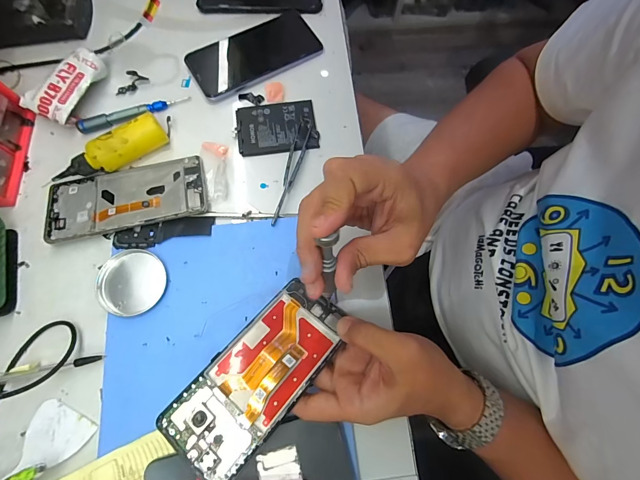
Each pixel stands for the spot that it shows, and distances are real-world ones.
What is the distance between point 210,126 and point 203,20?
169mm

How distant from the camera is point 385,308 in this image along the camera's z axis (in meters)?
0.329

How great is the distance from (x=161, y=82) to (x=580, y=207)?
18.42 inches

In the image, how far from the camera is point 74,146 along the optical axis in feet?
1.243

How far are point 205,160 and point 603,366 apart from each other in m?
0.398

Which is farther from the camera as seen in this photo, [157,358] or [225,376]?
[157,358]

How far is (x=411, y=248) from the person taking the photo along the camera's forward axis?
9.55 inches

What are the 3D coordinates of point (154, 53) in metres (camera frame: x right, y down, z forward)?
(-0.214, -0.241, 0.420)

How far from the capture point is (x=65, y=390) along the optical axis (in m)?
0.302

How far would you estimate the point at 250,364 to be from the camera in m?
0.274

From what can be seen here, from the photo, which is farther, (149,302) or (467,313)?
(467,313)

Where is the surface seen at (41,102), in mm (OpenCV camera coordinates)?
(-310, -154, 361)

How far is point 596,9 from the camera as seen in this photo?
29.3 cm

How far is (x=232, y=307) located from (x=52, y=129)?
307mm

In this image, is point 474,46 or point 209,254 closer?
point 209,254

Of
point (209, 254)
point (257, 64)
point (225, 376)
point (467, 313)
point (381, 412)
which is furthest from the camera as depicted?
point (257, 64)

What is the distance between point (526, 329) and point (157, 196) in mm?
393

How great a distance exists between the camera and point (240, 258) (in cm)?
33.2

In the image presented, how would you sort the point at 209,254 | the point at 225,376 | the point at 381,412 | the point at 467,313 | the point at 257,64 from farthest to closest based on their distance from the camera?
the point at 257,64, the point at 467,313, the point at 209,254, the point at 225,376, the point at 381,412

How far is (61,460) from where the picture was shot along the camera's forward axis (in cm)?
27.8

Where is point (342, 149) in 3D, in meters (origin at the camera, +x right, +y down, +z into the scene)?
(0.026, -0.106, 0.381)

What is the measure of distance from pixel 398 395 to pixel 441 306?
19.1 cm

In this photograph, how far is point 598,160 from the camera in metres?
0.258
